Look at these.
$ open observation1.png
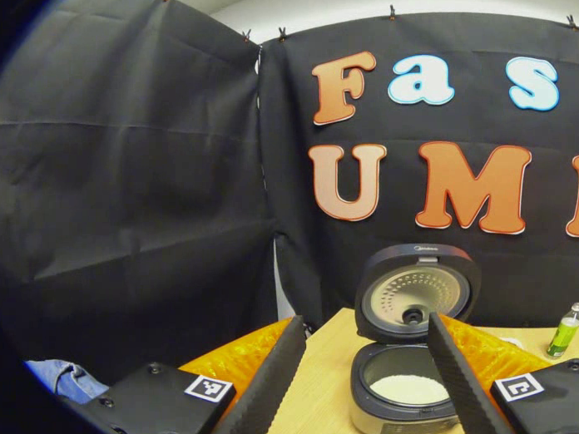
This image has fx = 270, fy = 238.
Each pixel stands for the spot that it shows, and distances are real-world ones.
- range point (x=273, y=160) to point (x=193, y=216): 478 millimeters.
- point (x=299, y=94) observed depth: 1050 millimeters.
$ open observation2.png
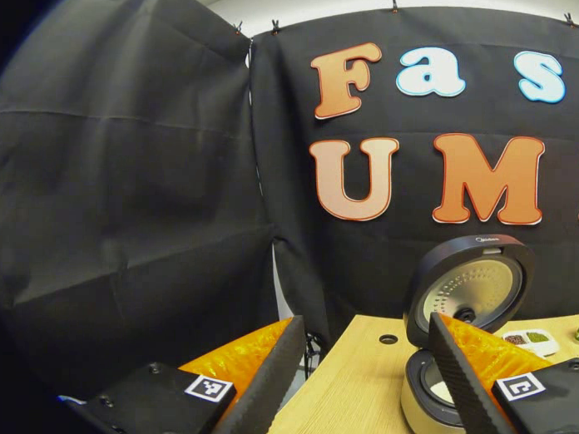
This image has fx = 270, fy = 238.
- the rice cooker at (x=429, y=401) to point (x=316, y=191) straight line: 859 millimeters.
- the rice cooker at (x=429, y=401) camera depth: 264 millimeters.
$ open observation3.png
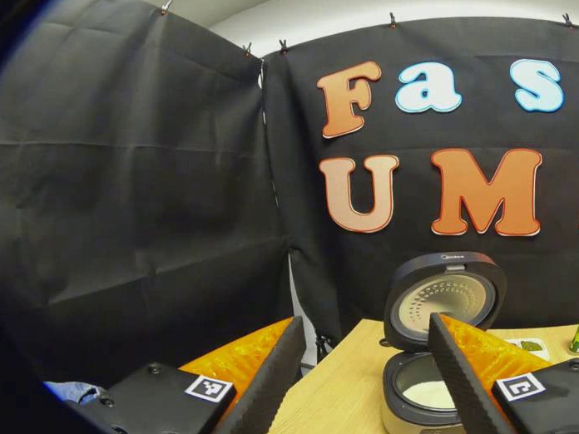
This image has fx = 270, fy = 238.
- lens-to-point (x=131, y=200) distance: 675 millimeters.
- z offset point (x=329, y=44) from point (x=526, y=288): 381 millimeters.
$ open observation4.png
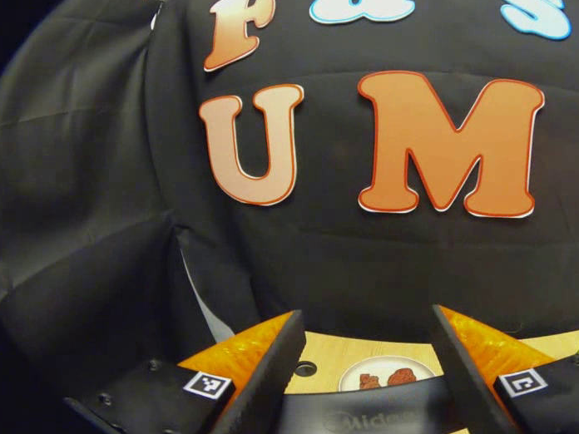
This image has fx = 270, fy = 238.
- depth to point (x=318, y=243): 621 millimeters.
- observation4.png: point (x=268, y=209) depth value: 664 millimeters.
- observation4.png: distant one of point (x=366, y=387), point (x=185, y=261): Point (x=185, y=261).
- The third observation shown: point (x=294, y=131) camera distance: 1153 millimeters.
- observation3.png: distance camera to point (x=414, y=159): 797 millimeters.
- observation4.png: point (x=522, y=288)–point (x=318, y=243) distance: 502 millimeters.
